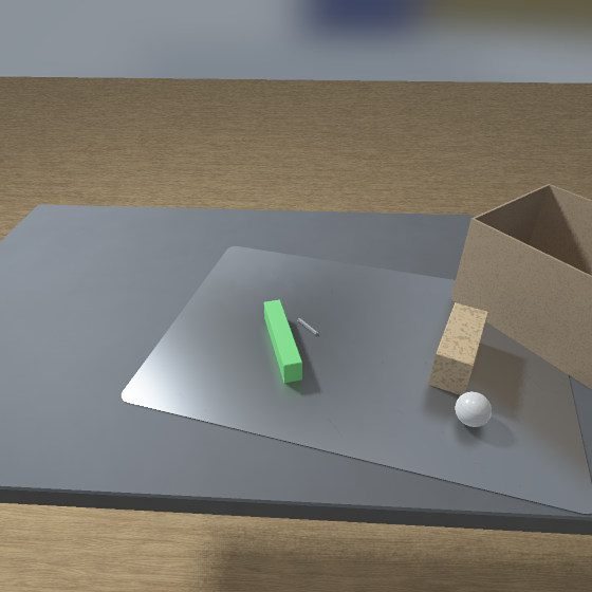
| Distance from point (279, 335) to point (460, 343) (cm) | 19.2 |
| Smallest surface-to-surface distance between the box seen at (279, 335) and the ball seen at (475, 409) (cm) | 15.8 |
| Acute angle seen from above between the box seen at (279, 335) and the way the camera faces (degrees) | 14 |
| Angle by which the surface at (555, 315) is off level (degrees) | 90 |
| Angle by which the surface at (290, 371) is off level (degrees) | 90 |
